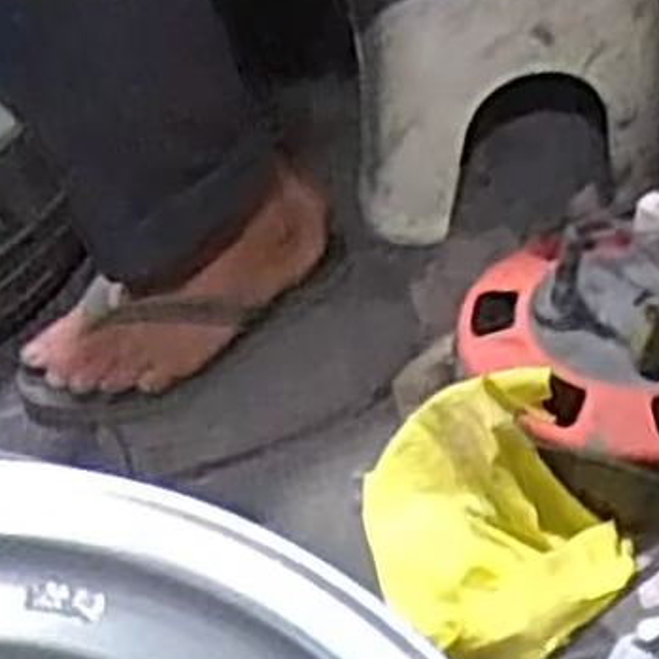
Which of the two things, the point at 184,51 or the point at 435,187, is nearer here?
the point at 184,51

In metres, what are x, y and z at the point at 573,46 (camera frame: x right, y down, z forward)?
(0.171, -0.199, 0.976)

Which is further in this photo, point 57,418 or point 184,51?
point 57,418

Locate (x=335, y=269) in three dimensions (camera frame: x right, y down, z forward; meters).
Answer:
(0.004, -0.044, 1.020)

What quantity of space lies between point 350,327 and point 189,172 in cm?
21.8

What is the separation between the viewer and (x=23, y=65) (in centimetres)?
80.3

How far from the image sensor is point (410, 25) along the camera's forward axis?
96.6 cm

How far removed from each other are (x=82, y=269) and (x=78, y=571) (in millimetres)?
526

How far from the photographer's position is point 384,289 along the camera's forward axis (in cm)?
105.1

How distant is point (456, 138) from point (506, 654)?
394 millimetres

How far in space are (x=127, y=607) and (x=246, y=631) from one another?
4.4 cm

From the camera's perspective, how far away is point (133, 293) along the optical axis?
3.068ft

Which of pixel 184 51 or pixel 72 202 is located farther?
pixel 72 202

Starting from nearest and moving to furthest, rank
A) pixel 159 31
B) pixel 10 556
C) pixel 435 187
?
pixel 10 556 < pixel 159 31 < pixel 435 187

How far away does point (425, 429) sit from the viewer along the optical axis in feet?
2.860

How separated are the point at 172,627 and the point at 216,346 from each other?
1.683 ft

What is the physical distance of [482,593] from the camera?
80.1 cm

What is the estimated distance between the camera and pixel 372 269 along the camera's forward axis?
103.9 centimetres

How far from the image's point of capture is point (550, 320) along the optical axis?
0.861m

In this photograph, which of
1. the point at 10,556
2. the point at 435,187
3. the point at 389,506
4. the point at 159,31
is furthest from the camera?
the point at 435,187

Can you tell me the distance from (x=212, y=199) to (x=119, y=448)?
18.5 cm

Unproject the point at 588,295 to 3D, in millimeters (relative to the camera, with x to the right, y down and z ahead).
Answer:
(166, -22, 894)

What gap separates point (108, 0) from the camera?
29.73 inches
